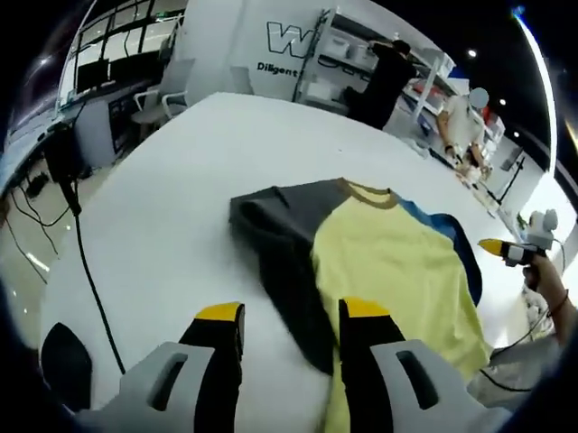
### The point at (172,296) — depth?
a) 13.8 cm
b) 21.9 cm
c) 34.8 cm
a) 13.8 cm

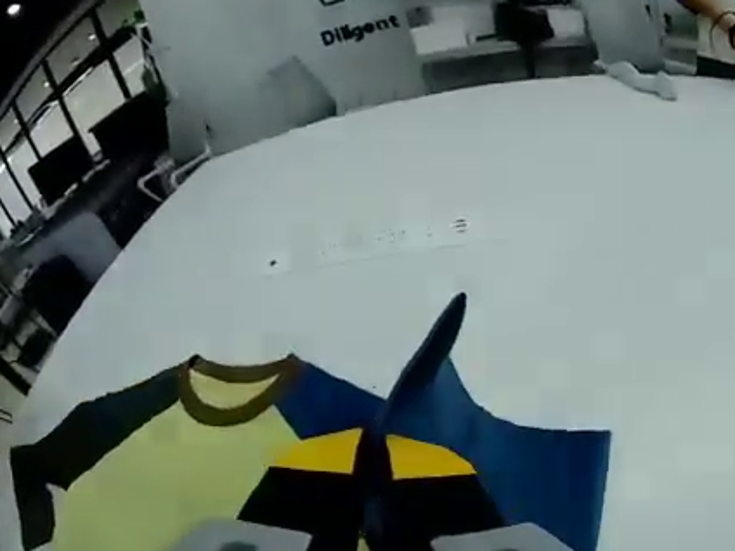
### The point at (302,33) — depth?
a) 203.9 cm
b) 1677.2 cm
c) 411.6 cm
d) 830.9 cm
a) 203.9 cm

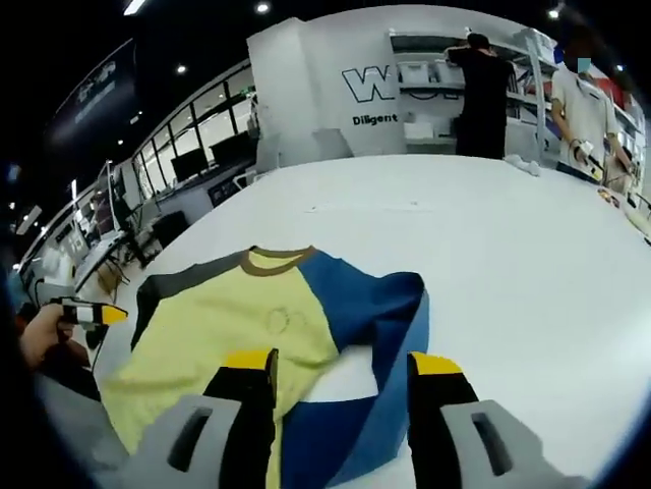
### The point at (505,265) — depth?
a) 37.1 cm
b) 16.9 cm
b) 16.9 cm

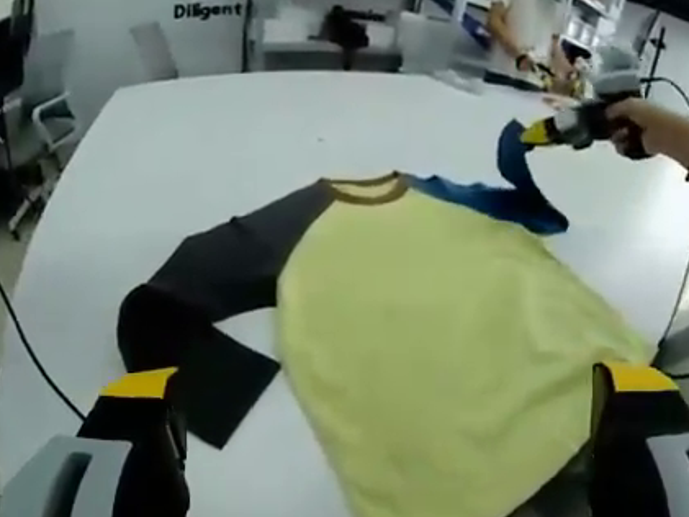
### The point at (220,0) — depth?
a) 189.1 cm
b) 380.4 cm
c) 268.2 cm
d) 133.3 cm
a) 189.1 cm

